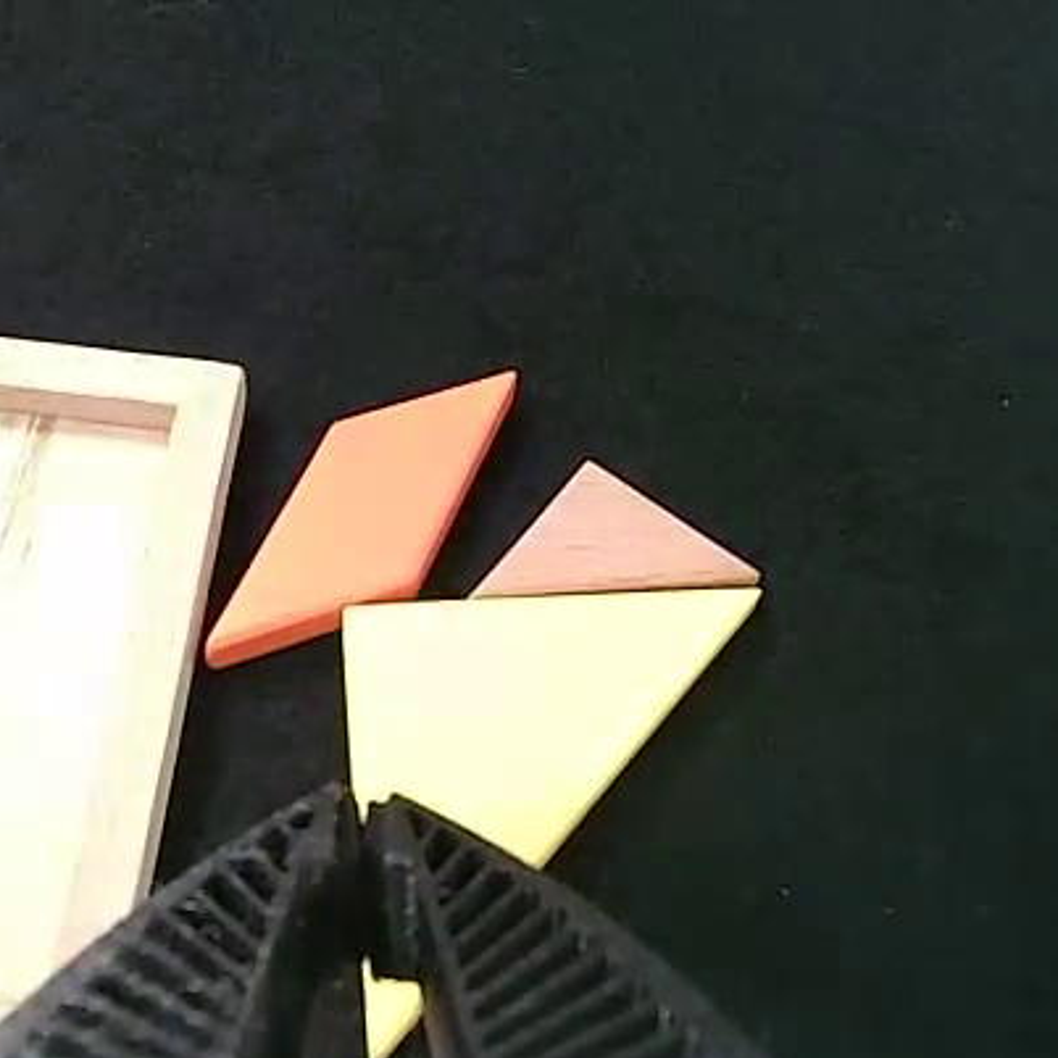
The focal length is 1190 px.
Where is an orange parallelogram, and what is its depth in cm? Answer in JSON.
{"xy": [369, 514], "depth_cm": 19.4}
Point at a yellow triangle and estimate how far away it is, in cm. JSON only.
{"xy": [501, 696], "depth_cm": 18.8}
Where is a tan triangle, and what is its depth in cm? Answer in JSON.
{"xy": [617, 546], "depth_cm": 19.9}
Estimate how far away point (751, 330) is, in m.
0.219
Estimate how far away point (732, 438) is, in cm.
20.9
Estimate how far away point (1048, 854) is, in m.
0.181
